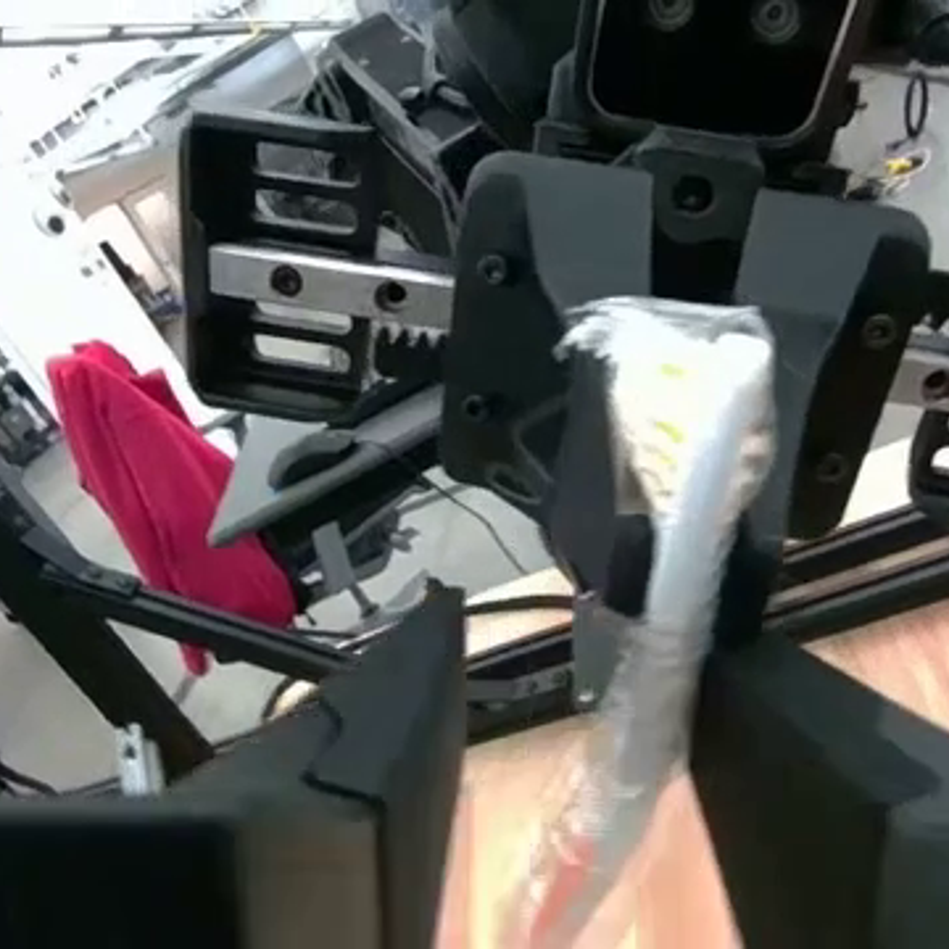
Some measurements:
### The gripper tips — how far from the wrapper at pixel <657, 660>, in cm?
1.9 centimetres

